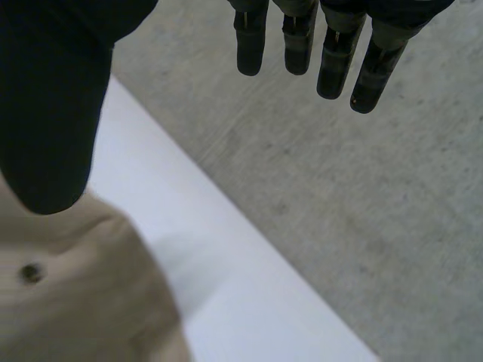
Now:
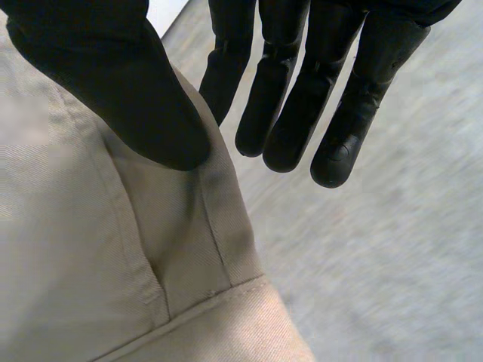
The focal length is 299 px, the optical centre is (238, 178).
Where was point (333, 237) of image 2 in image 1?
[329, 140]
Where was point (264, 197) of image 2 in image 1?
[252, 101]
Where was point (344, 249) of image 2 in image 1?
[340, 151]
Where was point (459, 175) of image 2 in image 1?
[469, 61]
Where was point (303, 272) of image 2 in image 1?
[296, 179]
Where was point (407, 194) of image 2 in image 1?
[411, 86]
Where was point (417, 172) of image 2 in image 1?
[423, 61]
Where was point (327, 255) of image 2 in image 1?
[322, 159]
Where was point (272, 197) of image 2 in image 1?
[260, 101]
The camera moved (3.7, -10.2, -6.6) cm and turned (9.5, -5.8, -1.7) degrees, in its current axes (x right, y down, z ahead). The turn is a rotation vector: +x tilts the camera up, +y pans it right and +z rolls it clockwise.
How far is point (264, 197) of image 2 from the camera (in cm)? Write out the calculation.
Match in image 1: (252, 101)
Lens distortion: small
Without the rotation = (252, 101) rotated by (-9.5, 5.8, 1.7) degrees = (283, 153)
Parallax in y = 153 - 197 = -44 px
Pixels from centre = 153 - 178 = -25 px
Depth = (focal length * move down - pixels from centre * move ahead) / parallax = (299 * (-10.2) - (-25) * (-6.6)) / (-44) = (-3049.8 - 165) / (-44) = -3214.8 / (-44) = 73.1 cm
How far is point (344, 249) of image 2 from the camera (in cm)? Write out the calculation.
Match in image 1: (340, 151)
Lens distortion: small
Without the rotation = (340, 151) rotated by (-9.5, 5.8, 1.7) degrees = (375, 204)
Parallax in y = 204 - 249 = -45 px
Pixels from centre = 204 - 178 = 26 px
Depth = (focal length * move down - pixels from centre * move ahead) / parallax = (299 * (-10.2) - 26 * (-6.6)) / (-45) = (-3049.8 - (-171.6)) / (-45) = -2878.2 / (-45) = 64.0 cm
